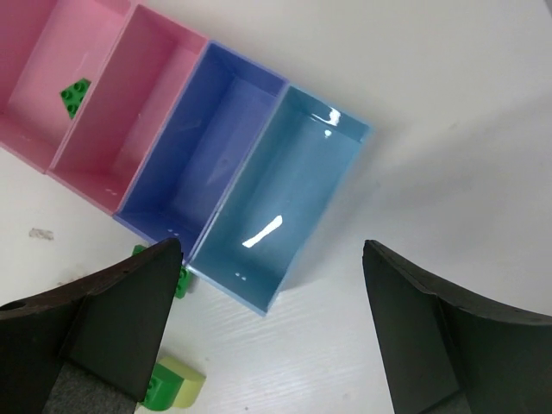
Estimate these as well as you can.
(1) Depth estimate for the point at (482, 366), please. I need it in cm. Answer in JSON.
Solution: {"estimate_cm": 6.0}
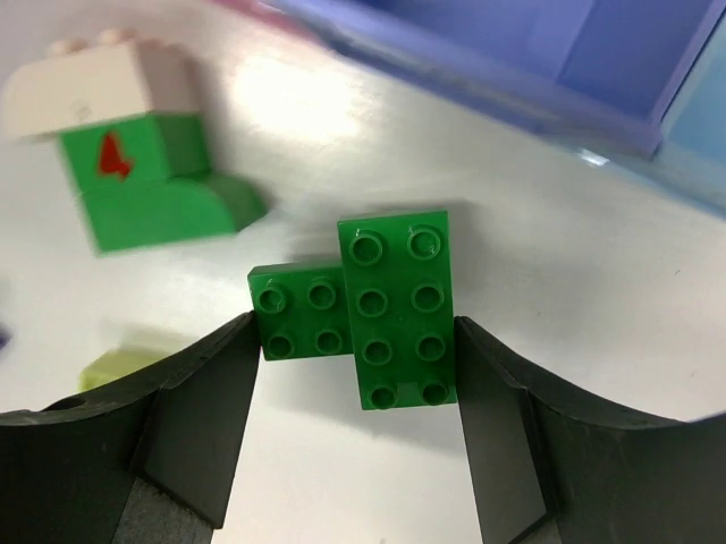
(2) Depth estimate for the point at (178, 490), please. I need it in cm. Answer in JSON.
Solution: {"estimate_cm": 8.7}
